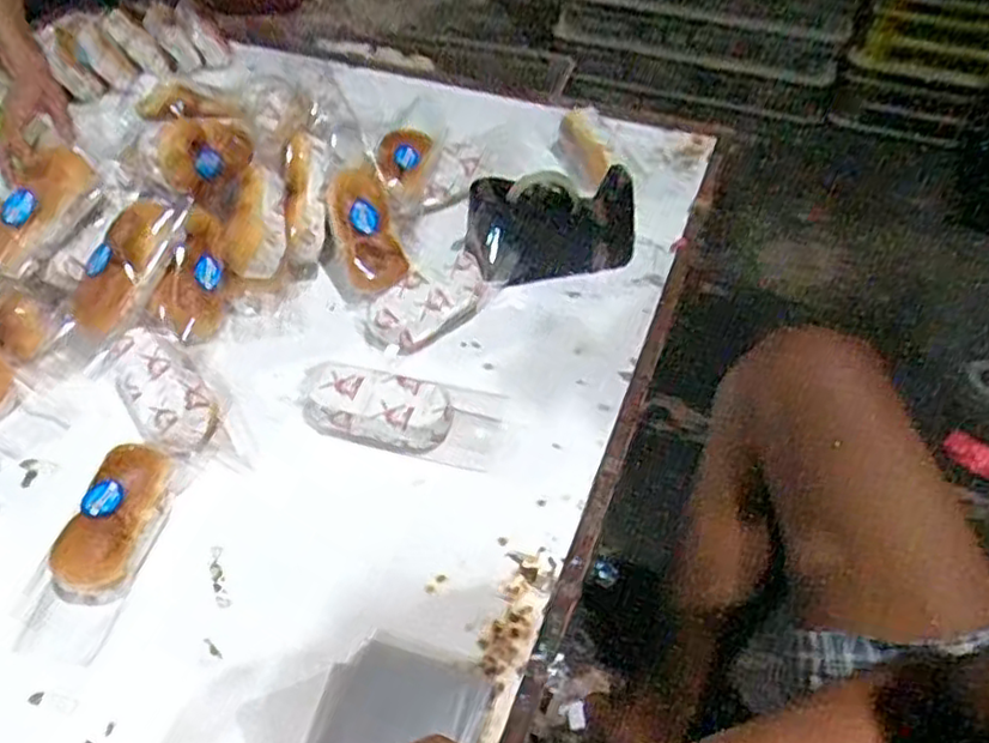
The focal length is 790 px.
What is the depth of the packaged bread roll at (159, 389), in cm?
79.4
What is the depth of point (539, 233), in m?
0.912
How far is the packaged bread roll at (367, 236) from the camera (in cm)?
90.8
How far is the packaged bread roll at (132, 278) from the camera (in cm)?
82.8
